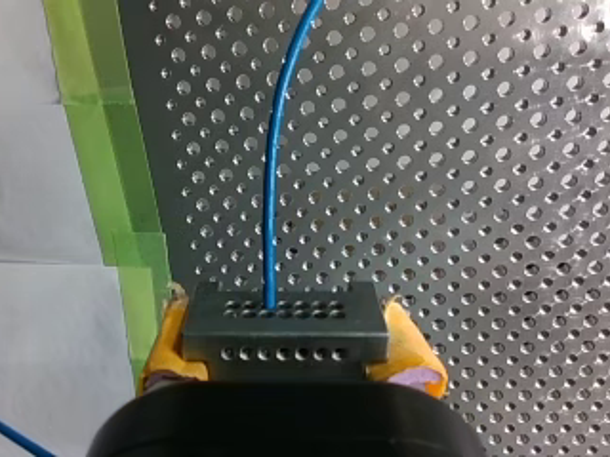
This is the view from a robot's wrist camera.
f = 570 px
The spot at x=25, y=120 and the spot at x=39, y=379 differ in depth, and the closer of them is the spot at x=25, y=120.
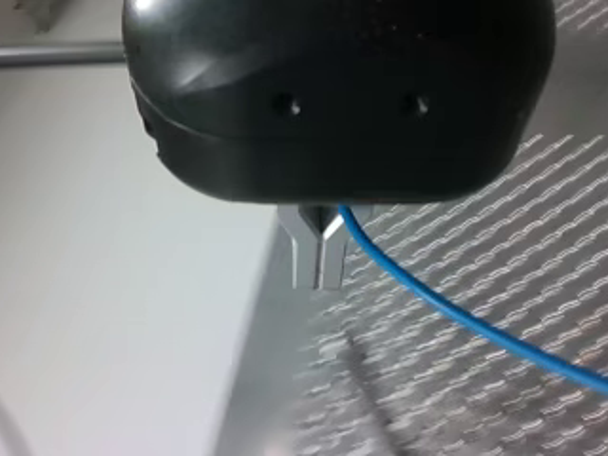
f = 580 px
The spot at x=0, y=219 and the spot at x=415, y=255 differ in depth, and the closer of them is the spot at x=415, y=255.
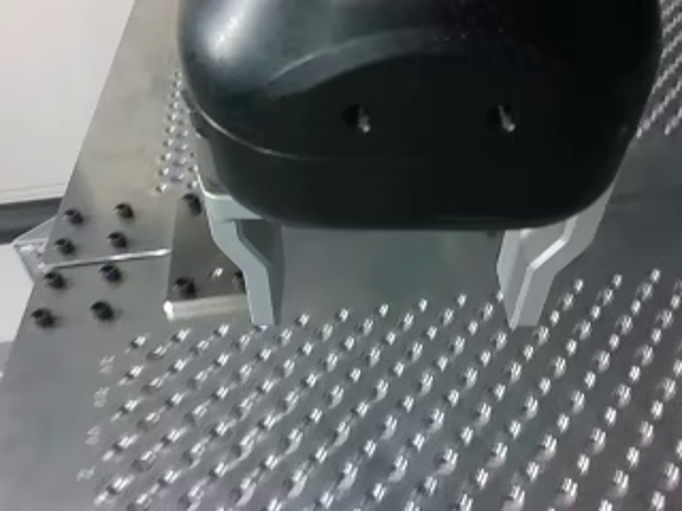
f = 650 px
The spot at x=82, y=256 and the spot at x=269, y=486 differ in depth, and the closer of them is the spot at x=269, y=486.
